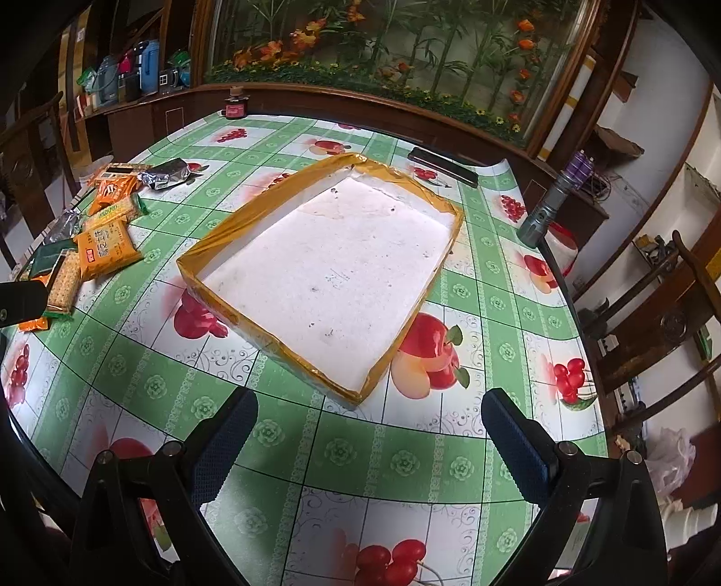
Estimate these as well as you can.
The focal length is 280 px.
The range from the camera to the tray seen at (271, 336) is 16.7 centimeters.
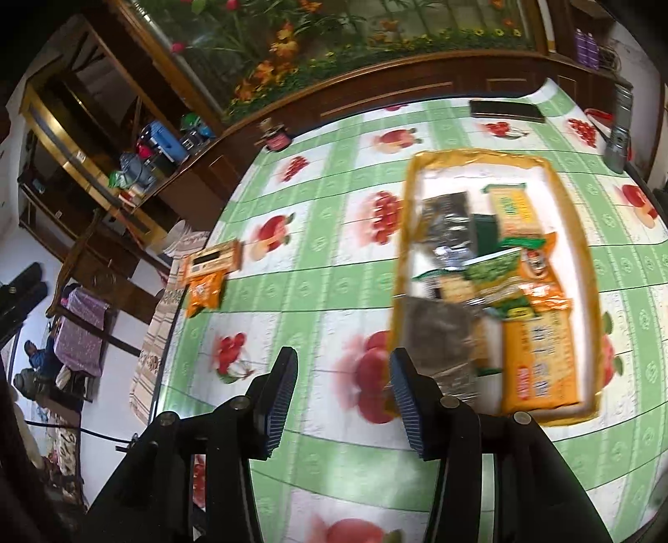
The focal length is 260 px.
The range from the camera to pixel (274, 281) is 33.5 centimeters.
